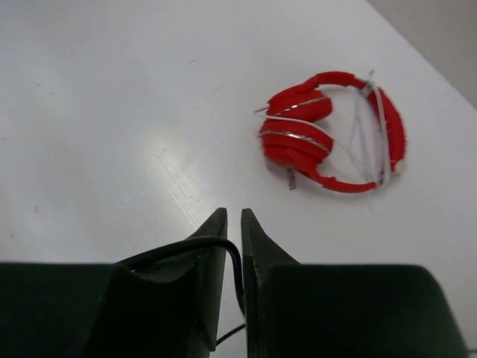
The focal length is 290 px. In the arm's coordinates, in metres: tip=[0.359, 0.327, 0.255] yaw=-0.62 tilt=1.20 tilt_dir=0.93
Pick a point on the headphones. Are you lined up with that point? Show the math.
Headphones: pixel (295, 143)
Where the gripper would land if lowered vertically: (230, 251)
Gap right in the image ≈ 0.073 m
Gap up in the image ≈ 0.117 m
Image right, in the arm's axes = (cos(yaw), sin(yaw)) = (cos(-0.62), sin(-0.62)) = (0.814, -0.581)
Image up, in the arm's axes = (-sin(yaw), cos(yaw)) = (0.581, 0.814)
Move = gap right · image right + gap up · image up = 0.073 · (0.814, -0.581) + 0.117 · (0.581, 0.814) = (0.127, 0.053) m
New position = tip + move = (0.359, 0.327) + (0.127, 0.053) = (0.486, 0.380) m
Distance to move = √(0.127² + 0.053²) = 0.138 m
Lined up (within 0.02 m)? 0.138 ≥ 0.02, so no
